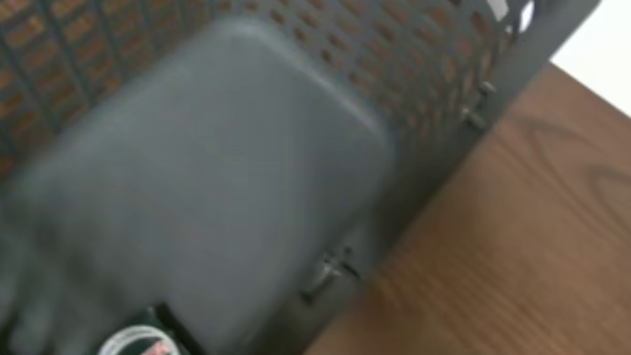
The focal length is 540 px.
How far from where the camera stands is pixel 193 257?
439 mm

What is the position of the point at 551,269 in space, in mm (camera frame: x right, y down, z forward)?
(233, 90, 515)

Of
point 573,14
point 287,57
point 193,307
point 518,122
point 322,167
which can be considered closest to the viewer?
point 573,14

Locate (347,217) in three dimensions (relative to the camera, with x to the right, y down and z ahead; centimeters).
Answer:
(2.8, 3.5, 47.0)

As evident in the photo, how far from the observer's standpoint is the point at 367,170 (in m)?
0.49

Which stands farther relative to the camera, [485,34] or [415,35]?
[415,35]

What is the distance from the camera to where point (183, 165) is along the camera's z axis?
47.2 cm

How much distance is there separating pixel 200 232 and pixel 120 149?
10.2 cm

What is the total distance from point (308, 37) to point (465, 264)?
0.26 m

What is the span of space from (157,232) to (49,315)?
10.0 cm

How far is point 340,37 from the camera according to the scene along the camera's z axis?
1.609 ft

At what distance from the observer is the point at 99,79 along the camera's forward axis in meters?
0.46

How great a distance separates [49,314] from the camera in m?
0.41

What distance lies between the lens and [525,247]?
1.713 feet

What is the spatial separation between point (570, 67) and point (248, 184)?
40.1cm

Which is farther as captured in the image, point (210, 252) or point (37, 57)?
point (210, 252)

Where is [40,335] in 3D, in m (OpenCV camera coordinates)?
(-0.204, 0.118, 0.401)

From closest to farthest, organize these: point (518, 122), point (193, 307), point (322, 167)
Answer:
point (193, 307)
point (322, 167)
point (518, 122)

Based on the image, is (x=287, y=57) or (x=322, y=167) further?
(x=287, y=57)

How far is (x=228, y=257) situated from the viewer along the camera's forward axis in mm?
442

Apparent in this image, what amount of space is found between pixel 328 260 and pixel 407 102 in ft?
1.00

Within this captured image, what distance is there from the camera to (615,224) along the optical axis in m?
0.55

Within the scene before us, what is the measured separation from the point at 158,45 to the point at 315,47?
14.0 cm
